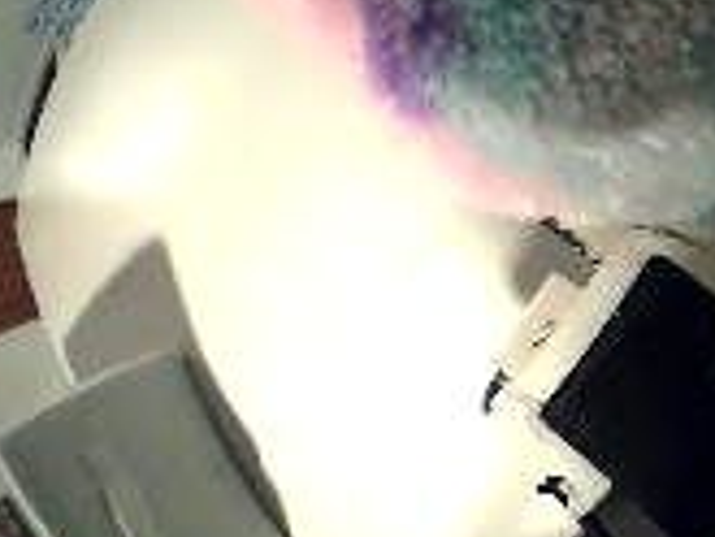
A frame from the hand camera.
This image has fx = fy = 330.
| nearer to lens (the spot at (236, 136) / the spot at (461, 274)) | The spot at (461, 274) |
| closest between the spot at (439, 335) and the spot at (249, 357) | The spot at (439, 335) |
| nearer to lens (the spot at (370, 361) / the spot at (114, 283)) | The spot at (370, 361) |
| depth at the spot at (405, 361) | 7 inches |
